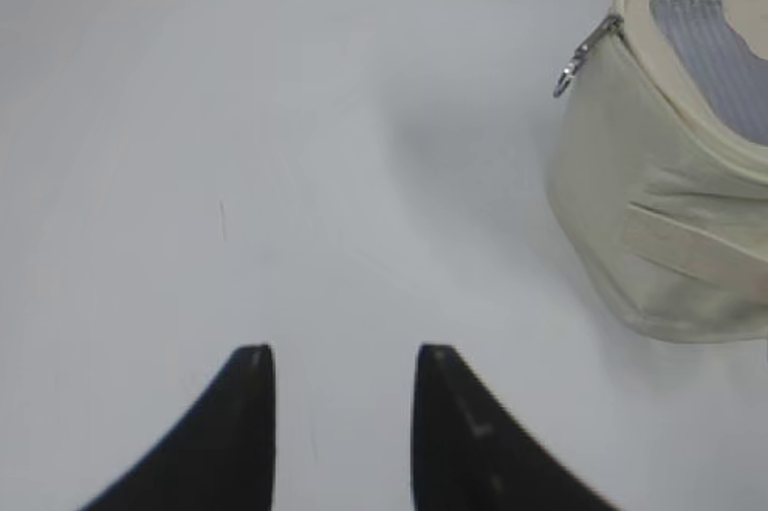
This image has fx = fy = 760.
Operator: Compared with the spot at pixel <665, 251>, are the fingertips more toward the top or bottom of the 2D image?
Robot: The fingertips are nearer the bottom of the 2D image than the spot at pixel <665, 251>.
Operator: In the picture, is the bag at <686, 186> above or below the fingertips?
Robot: In the picture, the bag at <686, 186> is above the fingertips.
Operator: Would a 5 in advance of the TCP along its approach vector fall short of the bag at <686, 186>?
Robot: Yes.
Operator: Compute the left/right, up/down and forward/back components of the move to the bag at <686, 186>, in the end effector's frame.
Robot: The fingertips will meet the bag at <686, 186> after a gripper-frame move of 14.6 cm right, 3.9 cm down and 19.7 cm forward.
